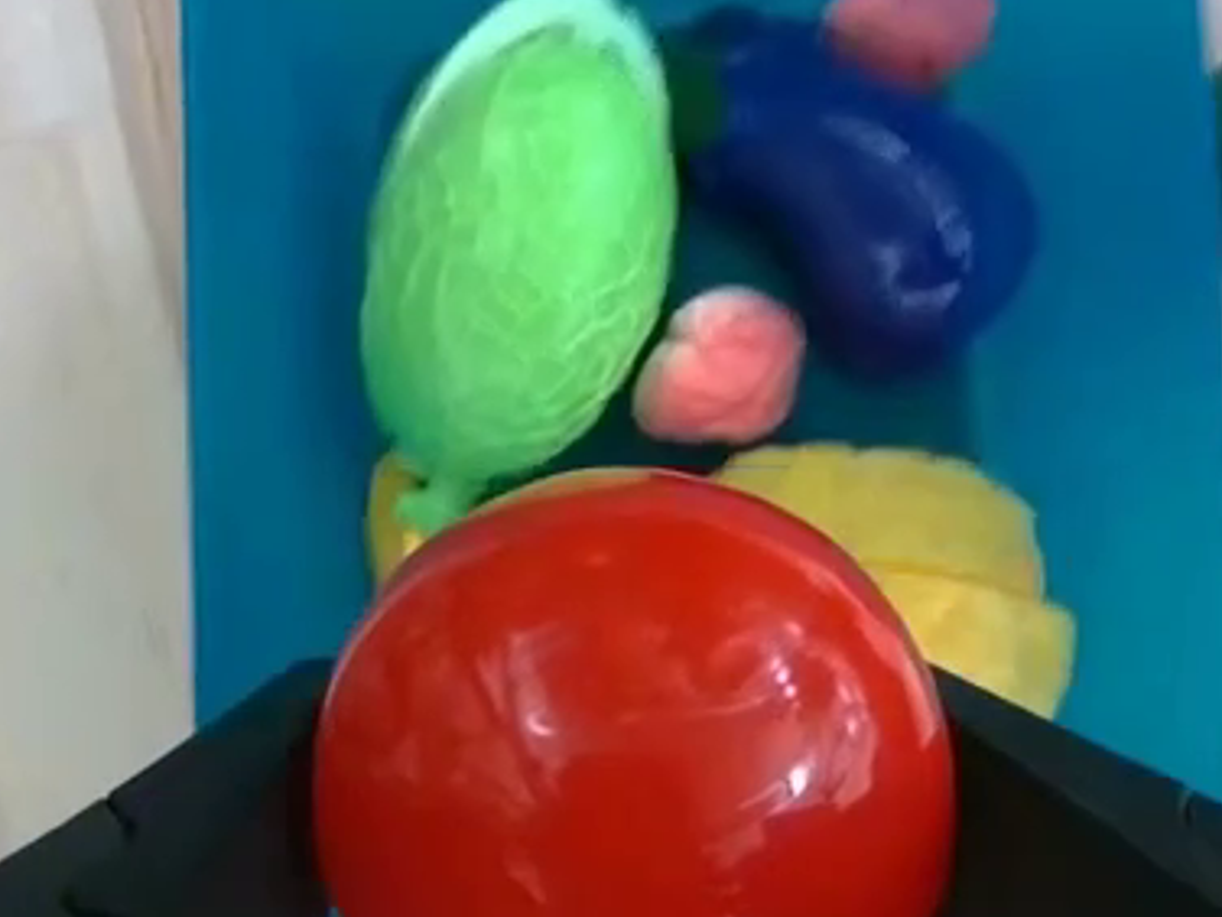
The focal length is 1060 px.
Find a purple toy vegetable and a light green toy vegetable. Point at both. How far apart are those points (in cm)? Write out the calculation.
Purple toy vegetable: pixel (823, 154), depth ≈ 16.0 cm
Light green toy vegetable: pixel (528, 183), depth ≈ 14.5 cm
Offset across the image ≈ 4.6 cm
Depth offset = 16.0 − 14.5 = 1.5 cm
Total distance = √(offset across the image² + depth offset²) = √(4.6² + 1.5²) = 4.8 cm
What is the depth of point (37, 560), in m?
0.203
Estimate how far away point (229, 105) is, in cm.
14.4
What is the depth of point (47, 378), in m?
0.205
